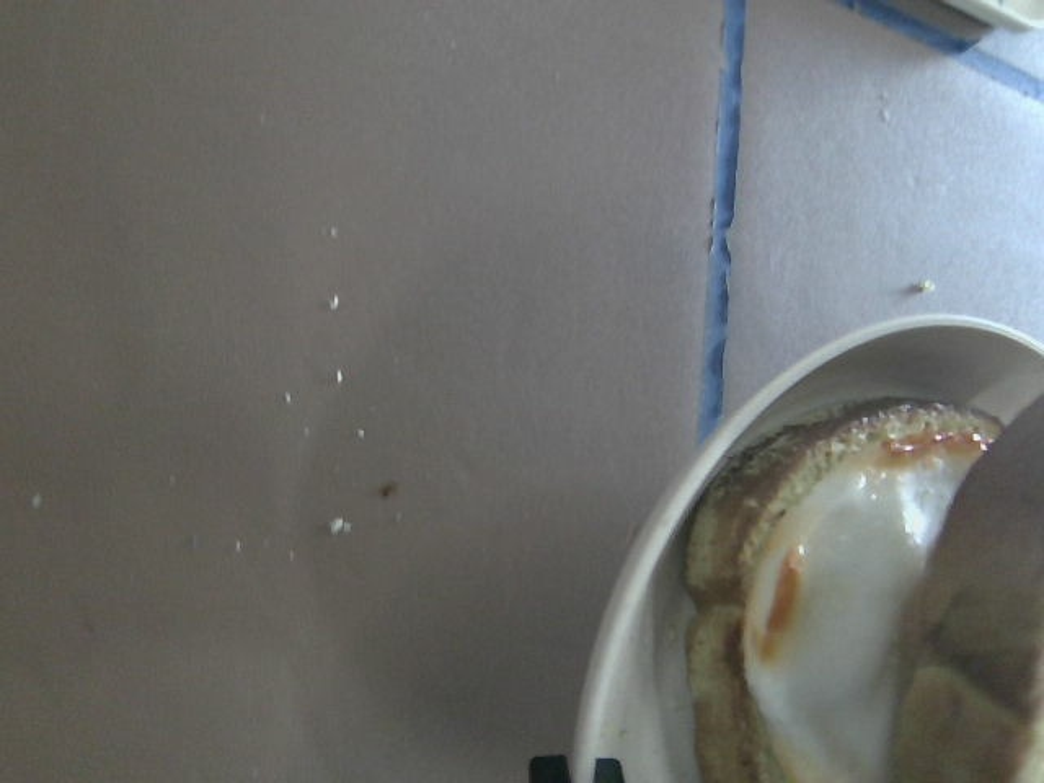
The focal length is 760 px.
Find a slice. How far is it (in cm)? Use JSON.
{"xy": [818, 522], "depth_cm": 16.3}
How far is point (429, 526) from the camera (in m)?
0.211
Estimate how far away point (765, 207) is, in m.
0.271
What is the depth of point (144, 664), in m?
0.178
